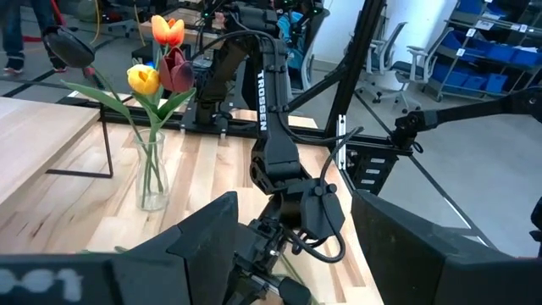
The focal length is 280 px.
After a horizontal flip of the image, would the dark tulip at (72, 50) sit on the left side of the orange tulip at (168, 30)?
no
Suppose I rotate this shot 90° counterclockwise to make it portrait. Will the orange tulip at (168, 30) sit higher or lower in the frame than the dark tulip at (72, 50)?
higher
Compared with the leaf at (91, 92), does the orange tulip at (168, 30) have more room between it and the photo's bottom edge?
yes
